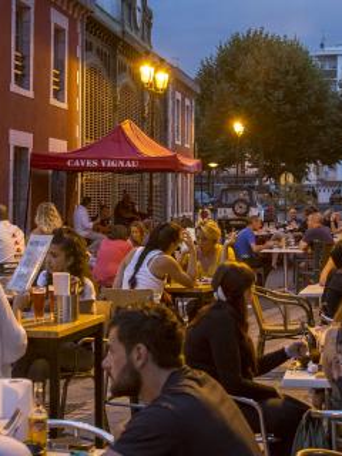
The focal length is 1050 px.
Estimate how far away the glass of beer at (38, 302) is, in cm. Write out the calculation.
Edge pixels: (39, 286), (36, 319)
Actual size ≈ 21.3 cm
Apparent size = √((39 − 36)² + (319 − 286)²) = 33 px
Depth = focal length × actual size / apparent size = 1050 × 21.3 / 33 = 677.7 cm
